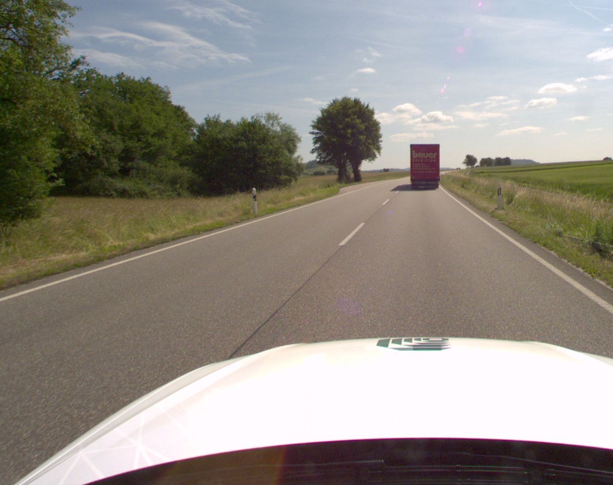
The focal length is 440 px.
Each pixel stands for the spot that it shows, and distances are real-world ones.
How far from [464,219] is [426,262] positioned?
6947mm

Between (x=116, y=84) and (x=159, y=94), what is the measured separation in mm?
7517

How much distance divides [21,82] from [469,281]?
14010 mm

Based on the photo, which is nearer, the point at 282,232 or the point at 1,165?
the point at 282,232

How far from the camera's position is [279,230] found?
12.7 meters

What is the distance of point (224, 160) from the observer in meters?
63.0

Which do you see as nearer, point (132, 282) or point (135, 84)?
point (132, 282)

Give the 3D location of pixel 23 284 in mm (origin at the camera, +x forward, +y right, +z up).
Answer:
(7882, -4038, -526)

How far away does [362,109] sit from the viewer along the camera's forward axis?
6554cm

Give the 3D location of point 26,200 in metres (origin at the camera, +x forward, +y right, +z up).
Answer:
(14.60, -7.64, 1.31)

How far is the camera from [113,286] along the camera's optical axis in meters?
7.34

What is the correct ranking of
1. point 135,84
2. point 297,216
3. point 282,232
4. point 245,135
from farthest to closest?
point 135,84 → point 245,135 → point 297,216 → point 282,232

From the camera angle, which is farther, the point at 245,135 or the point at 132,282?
the point at 245,135

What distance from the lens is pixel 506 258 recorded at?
7.37 meters

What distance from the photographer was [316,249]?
30.6ft

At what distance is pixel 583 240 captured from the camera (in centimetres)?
743

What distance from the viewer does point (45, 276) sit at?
8.36 metres

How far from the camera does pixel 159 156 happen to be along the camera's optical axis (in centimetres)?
6385

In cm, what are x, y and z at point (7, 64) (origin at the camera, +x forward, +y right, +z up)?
(1562, -909, 560)

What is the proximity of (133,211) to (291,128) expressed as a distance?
193 feet

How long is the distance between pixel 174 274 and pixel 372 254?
3.32 m

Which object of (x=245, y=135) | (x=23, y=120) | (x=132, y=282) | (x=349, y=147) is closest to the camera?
(x=132, y=282)

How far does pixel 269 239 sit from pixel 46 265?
13.6 ft
